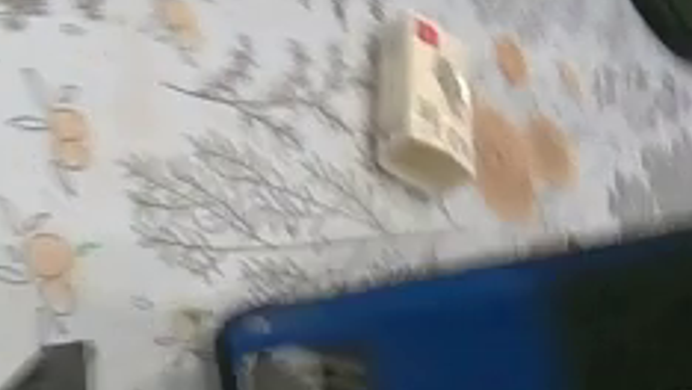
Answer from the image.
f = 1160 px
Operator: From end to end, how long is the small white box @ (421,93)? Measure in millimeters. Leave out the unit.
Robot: 59
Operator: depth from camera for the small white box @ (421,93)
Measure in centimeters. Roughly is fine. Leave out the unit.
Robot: 37
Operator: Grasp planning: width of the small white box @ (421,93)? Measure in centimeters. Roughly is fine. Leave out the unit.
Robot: 3
